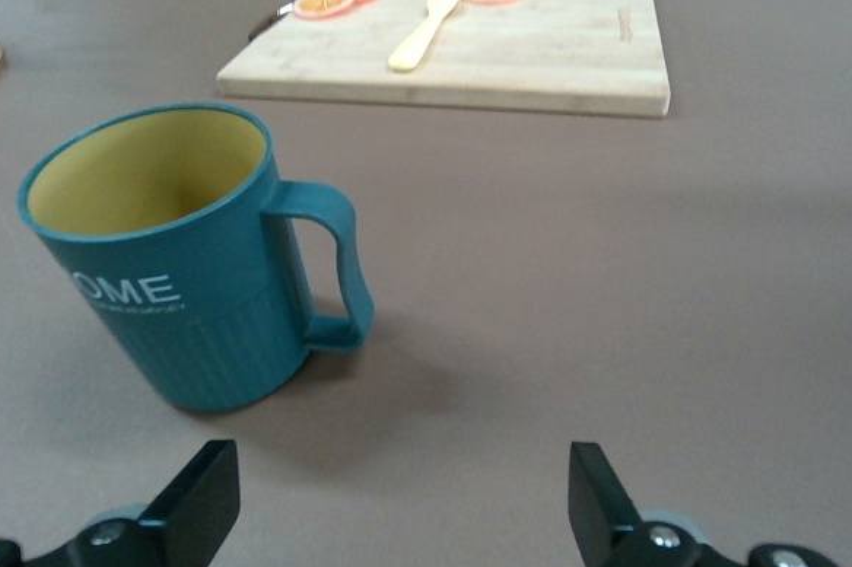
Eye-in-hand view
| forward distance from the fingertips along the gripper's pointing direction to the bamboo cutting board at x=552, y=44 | 28.8 centimeters |
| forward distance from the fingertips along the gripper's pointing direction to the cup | 1.1 centimeters |
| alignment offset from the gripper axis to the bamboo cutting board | right by 9.7 centimeters, then up by 20.4 centimeters |
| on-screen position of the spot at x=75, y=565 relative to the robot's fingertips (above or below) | below |
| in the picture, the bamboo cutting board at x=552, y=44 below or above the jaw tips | above |
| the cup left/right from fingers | left by 7.2 centimeters |
